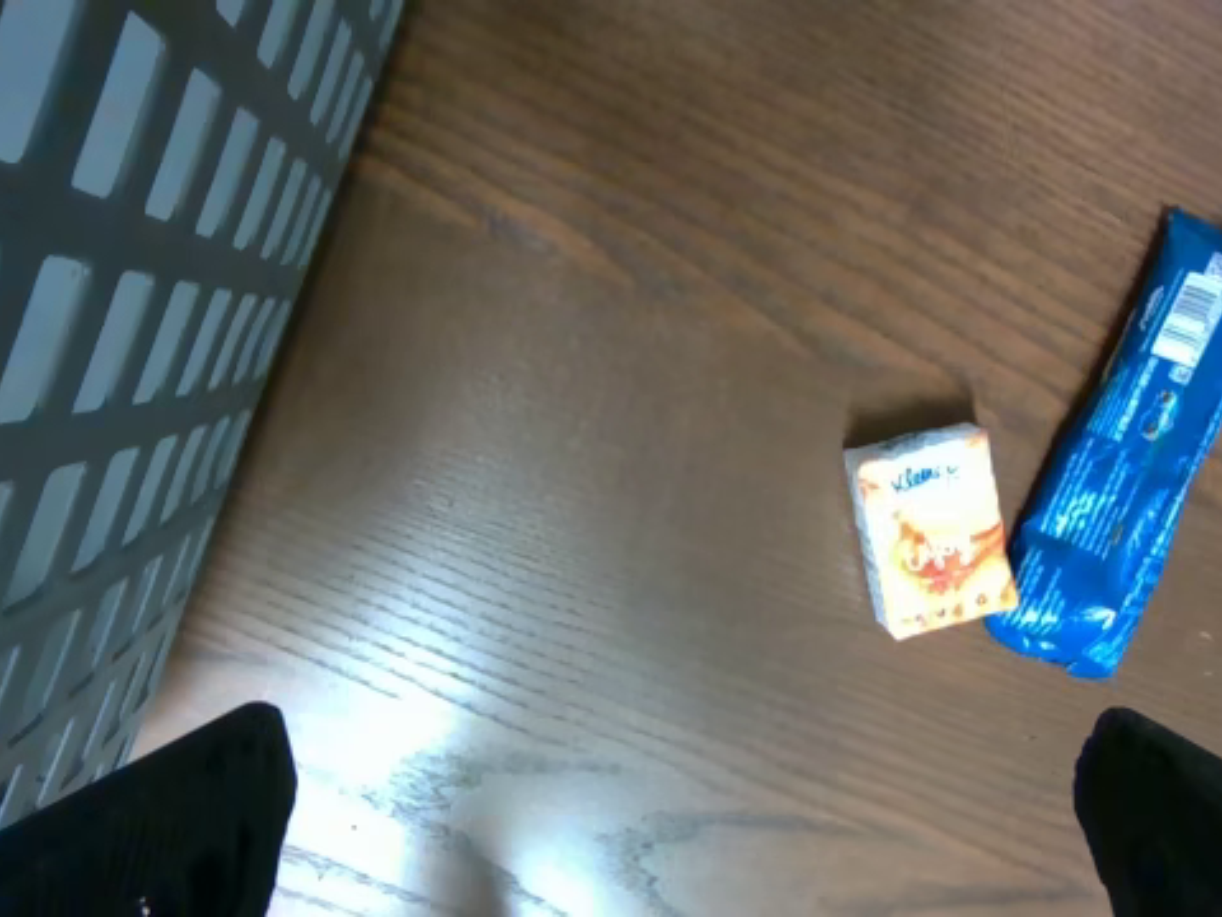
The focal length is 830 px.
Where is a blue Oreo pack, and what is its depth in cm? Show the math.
Position in the image: (1220, 291)
Opposite edges: (1082, 418), (1194, 473)
Size in the image = √((1194 − 1082)² + (473 − 418)²) = 125 px
Physical size ≈ 4.7 cm
Distance = focal length × physical size ÷ size in the image = 830 × 4.7 ÷ 125 = 31.2 cm
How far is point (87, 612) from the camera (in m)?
0.182
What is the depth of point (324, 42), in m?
0.194
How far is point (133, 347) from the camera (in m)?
0.154
